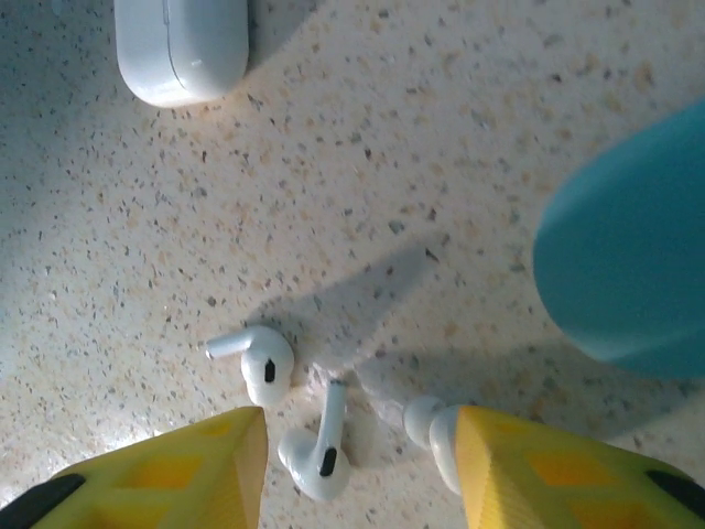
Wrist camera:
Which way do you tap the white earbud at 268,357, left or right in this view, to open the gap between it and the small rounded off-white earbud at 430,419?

left

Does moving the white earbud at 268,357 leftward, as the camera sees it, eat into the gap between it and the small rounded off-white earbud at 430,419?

no

